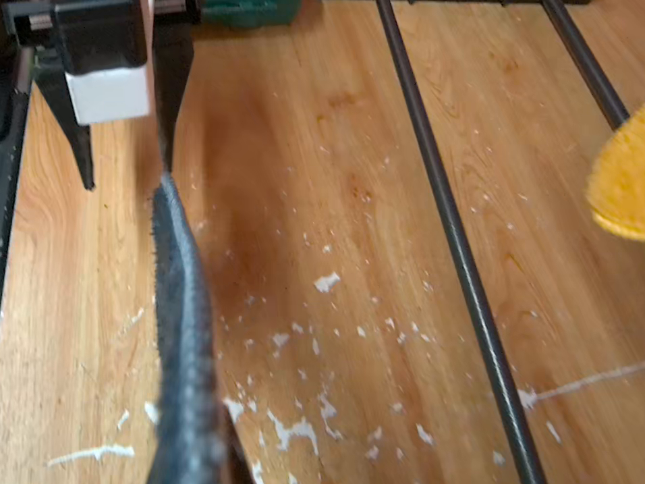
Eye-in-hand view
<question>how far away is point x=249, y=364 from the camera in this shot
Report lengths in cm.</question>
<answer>31.0</answer>
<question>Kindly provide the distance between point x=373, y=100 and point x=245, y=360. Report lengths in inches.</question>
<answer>9.9</answer>
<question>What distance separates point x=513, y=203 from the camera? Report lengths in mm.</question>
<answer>427</answer>
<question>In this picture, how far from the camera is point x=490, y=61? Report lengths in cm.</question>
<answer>49.9</answer>
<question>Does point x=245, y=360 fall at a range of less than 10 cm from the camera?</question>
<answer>no</answer>
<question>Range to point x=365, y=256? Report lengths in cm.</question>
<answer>36.8</answer>
